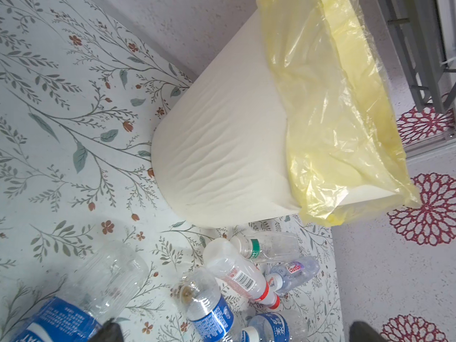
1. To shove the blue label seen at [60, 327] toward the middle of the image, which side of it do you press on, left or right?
left
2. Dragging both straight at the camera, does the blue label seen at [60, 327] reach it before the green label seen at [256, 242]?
yes
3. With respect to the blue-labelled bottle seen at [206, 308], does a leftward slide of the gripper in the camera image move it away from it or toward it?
toward it
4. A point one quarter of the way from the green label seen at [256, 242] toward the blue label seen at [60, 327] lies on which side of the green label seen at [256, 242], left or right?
left
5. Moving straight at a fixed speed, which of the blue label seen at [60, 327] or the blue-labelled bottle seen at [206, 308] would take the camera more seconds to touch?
the blue-labelled bottle
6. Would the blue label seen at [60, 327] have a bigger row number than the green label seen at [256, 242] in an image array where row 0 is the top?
yes
